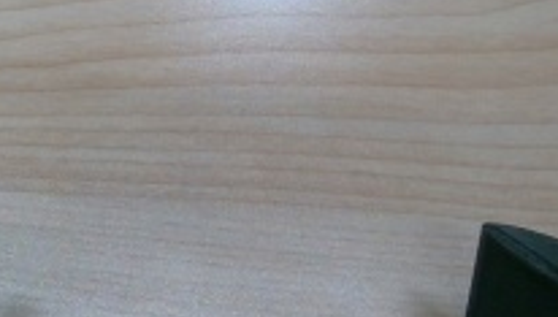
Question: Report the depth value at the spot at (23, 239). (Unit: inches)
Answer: Approximately 4 in.

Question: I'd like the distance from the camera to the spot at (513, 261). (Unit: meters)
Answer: Approximately 0.08 m.

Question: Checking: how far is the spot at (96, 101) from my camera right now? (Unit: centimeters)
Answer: Approximately 12 cm.

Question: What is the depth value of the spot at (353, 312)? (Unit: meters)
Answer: Approximately 0.11 m.

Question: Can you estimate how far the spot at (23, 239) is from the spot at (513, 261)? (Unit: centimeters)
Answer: Approximately 8 cm.

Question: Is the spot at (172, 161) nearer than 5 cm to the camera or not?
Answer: Nope.

